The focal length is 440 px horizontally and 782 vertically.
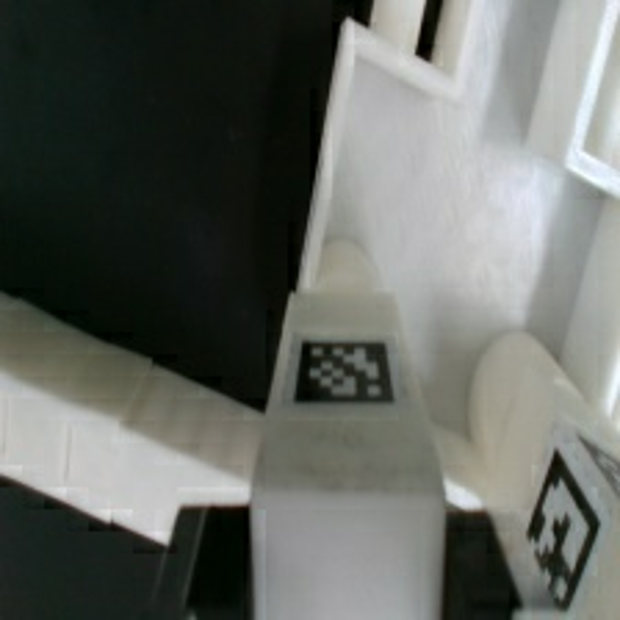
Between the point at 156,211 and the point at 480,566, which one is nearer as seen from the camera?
the point at 480,566

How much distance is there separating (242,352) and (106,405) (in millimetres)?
46

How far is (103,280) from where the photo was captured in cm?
15.7

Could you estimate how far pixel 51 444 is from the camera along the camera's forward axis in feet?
0.439

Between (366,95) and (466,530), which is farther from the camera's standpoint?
(366,95)

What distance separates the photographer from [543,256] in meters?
0.153

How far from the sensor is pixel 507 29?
14.1 centimetres

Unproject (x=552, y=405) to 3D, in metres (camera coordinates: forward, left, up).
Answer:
(0.120, -0.065, -0.015)

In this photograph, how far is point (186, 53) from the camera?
0.144 m

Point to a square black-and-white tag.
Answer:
(344,372)

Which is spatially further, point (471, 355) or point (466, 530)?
point (471, 355)

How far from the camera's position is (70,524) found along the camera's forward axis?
175 mm

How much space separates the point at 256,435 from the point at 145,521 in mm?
37

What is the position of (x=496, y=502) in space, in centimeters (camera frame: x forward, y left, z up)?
(13.4, -5.6, -3.4)

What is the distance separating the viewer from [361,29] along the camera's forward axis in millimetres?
117

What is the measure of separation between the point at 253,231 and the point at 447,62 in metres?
0.070

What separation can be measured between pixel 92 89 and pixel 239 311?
2.50 inches

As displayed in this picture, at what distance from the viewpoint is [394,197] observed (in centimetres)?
14.9
